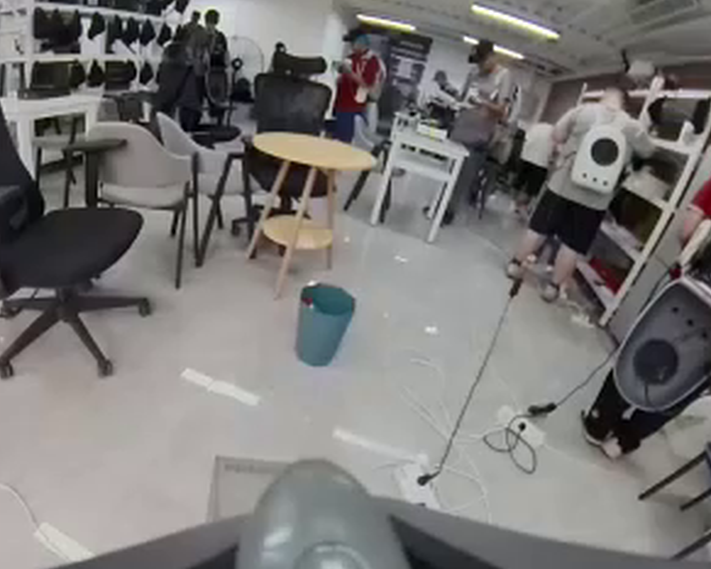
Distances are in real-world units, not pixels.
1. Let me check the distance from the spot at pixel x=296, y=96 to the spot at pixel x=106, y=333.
1.82 m
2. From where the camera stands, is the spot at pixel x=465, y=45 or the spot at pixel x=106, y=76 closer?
the spot at pixel x=106, y=76
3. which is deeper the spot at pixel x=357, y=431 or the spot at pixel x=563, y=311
the spot at pixel x=563, y=311
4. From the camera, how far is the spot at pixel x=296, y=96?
2.25 m
